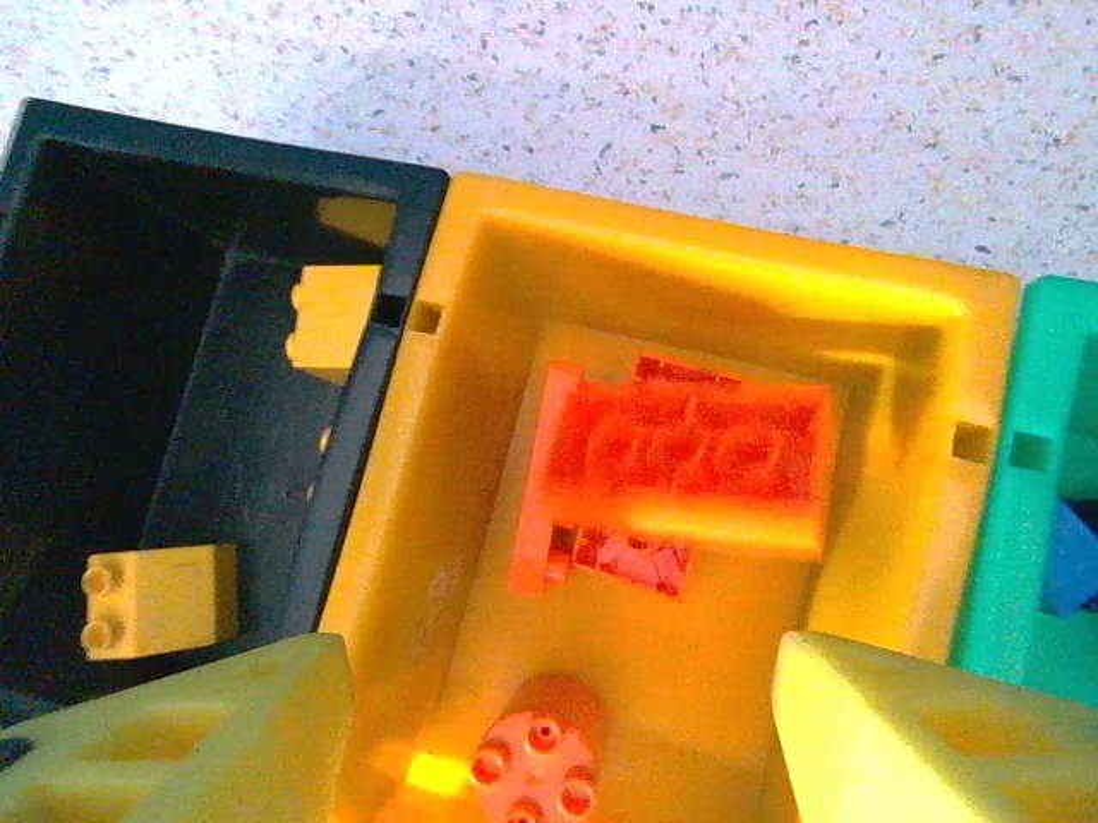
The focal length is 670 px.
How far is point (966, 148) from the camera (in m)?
0.210
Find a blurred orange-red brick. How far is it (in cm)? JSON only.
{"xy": [676, 463], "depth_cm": 15.6}
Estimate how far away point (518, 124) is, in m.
0.236
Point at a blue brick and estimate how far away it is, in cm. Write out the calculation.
Pixel: (1071, 564)
Edge pixels: (1069, 503), (1069, 614)
Span in the image = 614 - 503 = 111 px
True span ≈ 2.7 cm
Distance = focal length × true span / span in the image = 670 × 2.7 / 111 = 16.3 cm
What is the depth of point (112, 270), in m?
0.201
